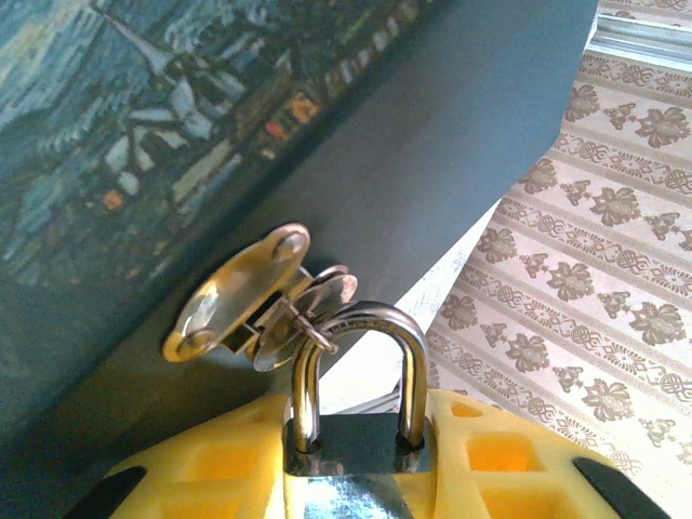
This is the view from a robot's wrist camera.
Taking depth into account, what's the distance between the surface at x=285, y=268 and the small silvery-grey metal padlock at x=347, y=481?
(A) 37 mm
(B) 22 mm
-> A
From this vantage point, how far off is the small silvery-grey metal padlock at x=347, y=481?
(A) 68 mm
(B) 37 mm
-> A
What depth would a depth sensor at the camera report for the surface at x=263, y=320?
(A) 26 mm
(B) 66 mm
(C) 41 mm
-> B
Depth reading at the surface at x=602, y=420?
(A) 137 mm
(B) 658 mm
(C) 231 mm
(D) 390 mm
-> B
